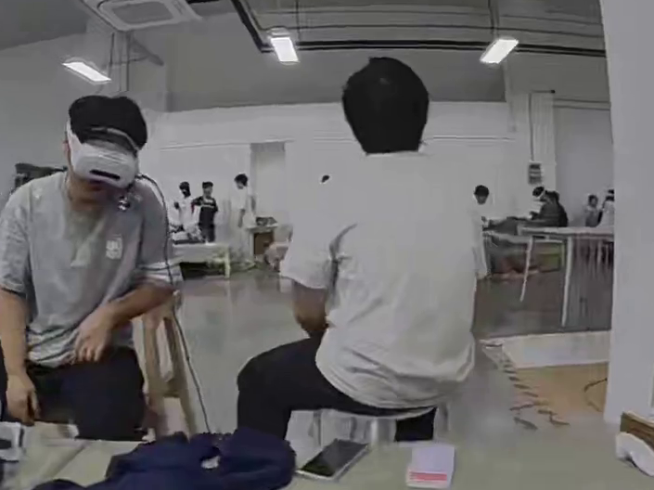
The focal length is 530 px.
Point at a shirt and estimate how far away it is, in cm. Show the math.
Pixel: (390, 241)
Opposite edges: (375, 155), (394, 408)
Span in pixels = sqrt((394 - 375)^2 + (408 - 155)^2) = 254 px
Real span: about 57.2 cm
Depth = focal length * real span / span in pixels = 530 * 57.2 / 254 = 119.4 cm
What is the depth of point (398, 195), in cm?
115.0
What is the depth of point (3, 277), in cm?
121.1
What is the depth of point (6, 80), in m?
8.211
